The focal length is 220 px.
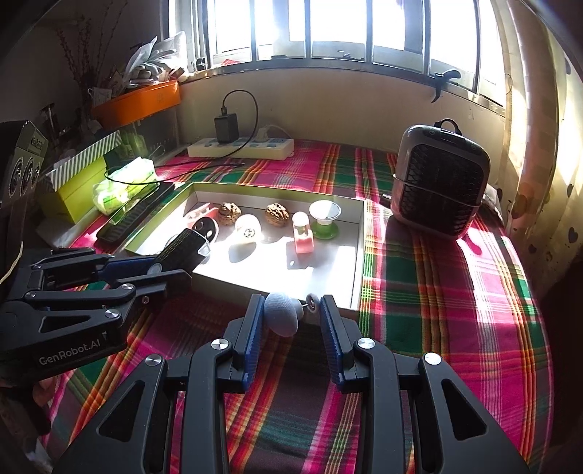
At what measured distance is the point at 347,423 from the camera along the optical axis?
11.8 cm

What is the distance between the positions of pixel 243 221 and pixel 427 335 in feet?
0.717

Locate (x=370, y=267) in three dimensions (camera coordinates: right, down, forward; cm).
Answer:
(8.5, 2.4, 22.5)

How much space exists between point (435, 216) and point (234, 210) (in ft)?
0.806

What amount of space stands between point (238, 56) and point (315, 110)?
0.322m

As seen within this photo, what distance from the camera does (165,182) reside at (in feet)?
1.190

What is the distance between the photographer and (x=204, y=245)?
0.151m

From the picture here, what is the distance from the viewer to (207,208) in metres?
0.283

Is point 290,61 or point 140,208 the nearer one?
point 140,208

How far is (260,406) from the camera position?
0.130 metres

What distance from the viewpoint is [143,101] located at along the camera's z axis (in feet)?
1.202

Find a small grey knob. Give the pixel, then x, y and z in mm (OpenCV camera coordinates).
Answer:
(281, 317), at (-4, 36, 105)

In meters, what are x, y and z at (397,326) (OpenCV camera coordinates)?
(0.095, 0.073, 0.171)

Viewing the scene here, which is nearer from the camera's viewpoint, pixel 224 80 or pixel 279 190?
pixel 279 190

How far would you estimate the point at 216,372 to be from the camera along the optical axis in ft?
0.216

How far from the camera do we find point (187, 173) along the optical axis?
411mm

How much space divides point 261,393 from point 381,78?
22.93 inches

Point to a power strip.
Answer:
[259,149]

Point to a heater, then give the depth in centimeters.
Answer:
(441, 182), 20.5 centimeters

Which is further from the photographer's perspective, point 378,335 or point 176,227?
point 176,227
